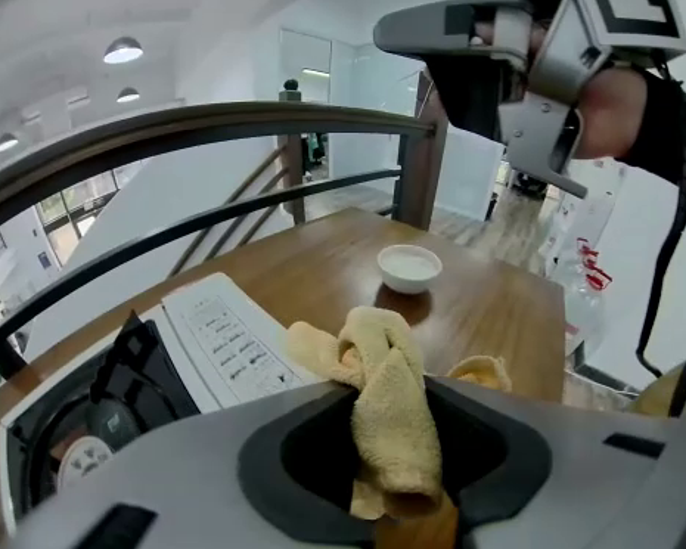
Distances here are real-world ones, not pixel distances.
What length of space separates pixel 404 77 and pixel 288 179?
219.0 centimetres

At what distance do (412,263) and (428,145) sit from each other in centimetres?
93.7

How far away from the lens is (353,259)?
1.384ft

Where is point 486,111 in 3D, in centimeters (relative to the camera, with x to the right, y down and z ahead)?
(10.4, -12.8, 12.4)

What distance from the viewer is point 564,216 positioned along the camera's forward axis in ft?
4.654

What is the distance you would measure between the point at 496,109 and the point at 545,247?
8.481 feet

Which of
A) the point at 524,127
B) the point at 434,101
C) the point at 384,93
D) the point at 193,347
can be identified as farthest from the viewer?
the point at 384,93

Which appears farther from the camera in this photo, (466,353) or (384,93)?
(384,93)

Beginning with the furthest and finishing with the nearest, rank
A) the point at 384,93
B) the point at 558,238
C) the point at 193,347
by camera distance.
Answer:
the point at 384,93 > the point at 558,238 > the point at 193,347

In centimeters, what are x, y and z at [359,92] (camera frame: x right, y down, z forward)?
(13.8, -291.1, 297.0)

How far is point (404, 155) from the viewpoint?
885 mm

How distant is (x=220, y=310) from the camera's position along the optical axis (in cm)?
20.3

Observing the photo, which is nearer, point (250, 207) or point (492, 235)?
point (250, 207)

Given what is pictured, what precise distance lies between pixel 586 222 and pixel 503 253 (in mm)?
861

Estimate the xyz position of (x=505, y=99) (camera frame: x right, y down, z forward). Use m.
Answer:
(0.111, -0.129, 0.107)

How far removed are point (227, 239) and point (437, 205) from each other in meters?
2.677

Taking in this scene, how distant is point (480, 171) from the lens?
7.548ft

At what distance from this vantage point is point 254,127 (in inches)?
17.32

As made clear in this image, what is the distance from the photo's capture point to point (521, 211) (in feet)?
9.545

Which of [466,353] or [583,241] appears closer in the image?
[466,353]

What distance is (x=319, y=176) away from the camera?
13.116ft

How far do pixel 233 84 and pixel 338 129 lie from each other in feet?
10.787

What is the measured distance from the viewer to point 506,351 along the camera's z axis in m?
0.228
